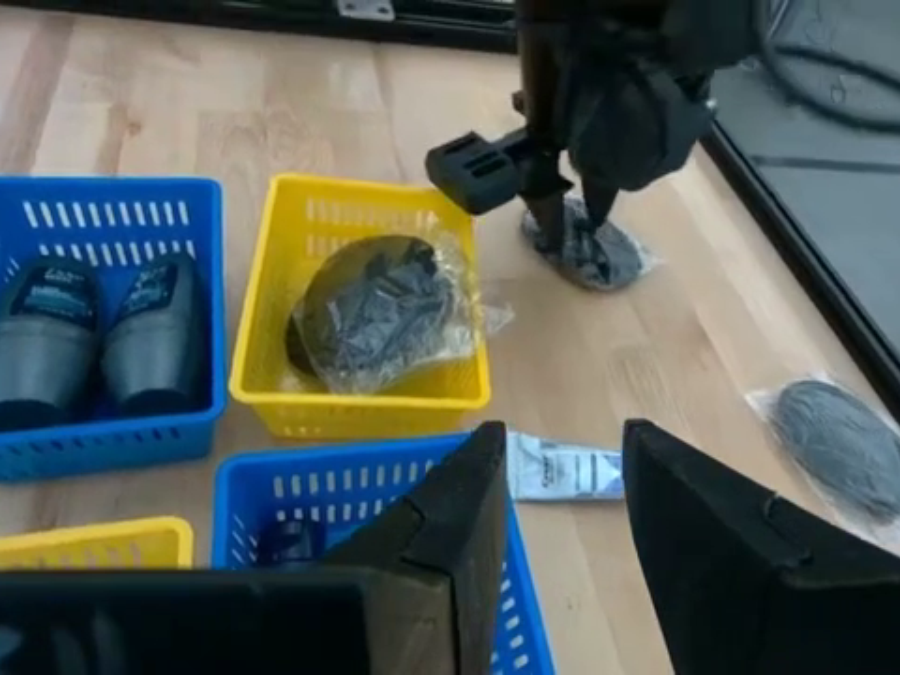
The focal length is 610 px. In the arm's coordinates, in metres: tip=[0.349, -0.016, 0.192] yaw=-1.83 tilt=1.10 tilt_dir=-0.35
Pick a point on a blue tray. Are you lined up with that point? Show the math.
Blue tray: at (111, 222)
Where the gripper would land, going straight down: below the image
Error right in the image ≈ -0.197 m
Error up in the image ≈ 0.202 m
Image right, in the arm's axes = (cos(yaw), sin(yaw)) = (cos(-1.83), sin(-1.83)) = (-0.256, -0.967)
Image up, in the arm's axes = (-sin(yaw), cos(yaw)) = (0.967, -0.256)
Move = error right · image right + error up · image up = -0.197 · (-0.256, -0.967) + 0.202 · (0.967, -0.256) = (0.246, 0.139) m
Target = tip + move = (0.349, -0.016) + (0.246, 0.139) = (0.595, 0.123) m
Distance to move = √(0.246² + 0.139²) = 0.283 m
Lined up (within 0.02 m)? 0.283 ≥ 0.02, so no
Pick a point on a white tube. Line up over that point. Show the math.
White tube: at (561, 471)
Where the gripper would land, going straight down: below the image
Error right in the image ≈ 0.054 m
Error up in the image ≈ 0.101 m
Image right, in the arm's axes = (cos(yaw), sin(yaw)) = (cos(-1.83), sin(-1.83)) = (-0.256, -0.967)
Image up, in the arm's axes = (-sin(yaw), cos(yaw)) = (0.967, -0.256)
Move = error right · image right + error up · image up = 0.054 · (-0.256, -0.967) + 0.101 · (0.967, -0.256) = (0.084, -0.078) m
Target = tip + move = (0.349, -0.016) + (0.084, -0.078) = (0.433, -0.094) m
Distance to move = √(0.084² + (-0.078)²) = 0.115 m
Lined up before the move (within 0.02 m)? 0.115 ≥ 0.02, so no
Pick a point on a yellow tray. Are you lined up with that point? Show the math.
Yellow tray: at (323, 212)
Where the gripper would land, going straight down: below the image
Error right in the image ≈ -0.092 m
Error up in the image ≈ 0.234 m
Image right, in the arm's axes = (cos(yaw), sin(yaw)) = (cos(-1.83), sin(-1.83)) = (-0.256, -0.967)
Image up, in the arm's axes = (-sin(yaw), cos(yaw)) = (0.967, -0.256)
Move = error right · image right + error up · image up = -0.092 · (-0.256, -0.967) + 0.234 · (0.967, -0.256) = (0.250, 0.029) m
Target = tip + move = (0.349, -0.016) + (0.250, 0.029) = (0.599, 0.013) m
Distance to move = √(0.250² + 0.029²) = 0.252 m
Lined up (within 0.02 m)? 0.252 ≥ 0.02, so no
